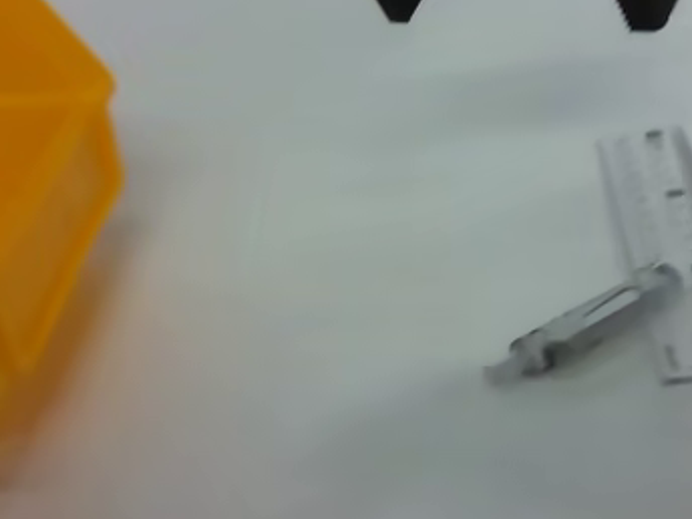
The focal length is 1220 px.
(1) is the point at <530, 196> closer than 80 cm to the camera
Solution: yes
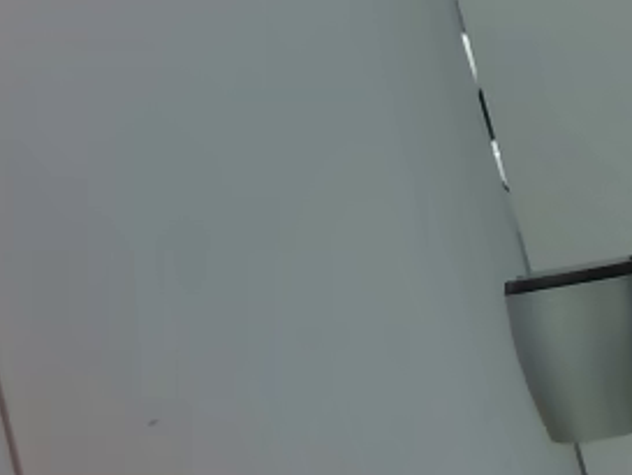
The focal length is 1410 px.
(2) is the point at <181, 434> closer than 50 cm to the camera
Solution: no
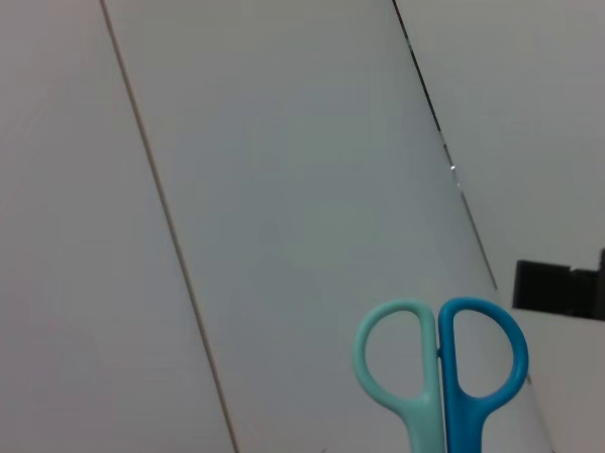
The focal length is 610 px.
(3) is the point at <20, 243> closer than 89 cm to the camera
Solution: yes
